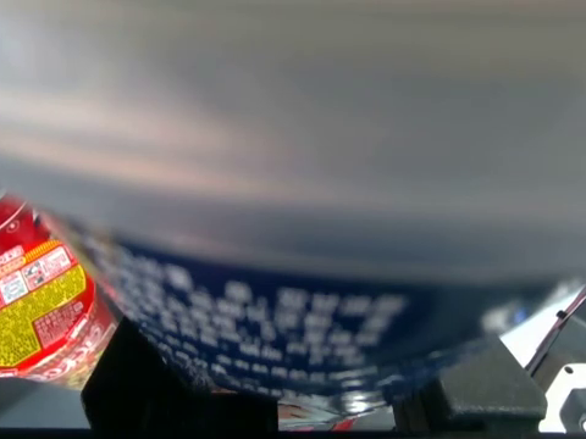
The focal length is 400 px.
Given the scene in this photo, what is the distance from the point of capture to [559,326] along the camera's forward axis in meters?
0.453

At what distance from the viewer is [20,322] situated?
0.232 metres

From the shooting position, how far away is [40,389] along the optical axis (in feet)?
0.986

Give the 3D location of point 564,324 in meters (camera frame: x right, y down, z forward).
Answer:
(0.291, 0.114, 0.453)

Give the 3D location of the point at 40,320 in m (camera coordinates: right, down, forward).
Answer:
(-0.158, 0.063, 0.234)

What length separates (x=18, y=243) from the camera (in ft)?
0.875

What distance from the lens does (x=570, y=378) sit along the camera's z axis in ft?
1.348

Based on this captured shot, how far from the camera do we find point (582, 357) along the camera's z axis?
0.427m

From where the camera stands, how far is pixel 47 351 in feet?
0.735

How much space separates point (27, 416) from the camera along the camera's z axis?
289 mm

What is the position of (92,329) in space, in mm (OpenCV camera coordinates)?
(-134, 74, 252)

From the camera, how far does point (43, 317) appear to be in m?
0.235

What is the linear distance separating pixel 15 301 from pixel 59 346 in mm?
46
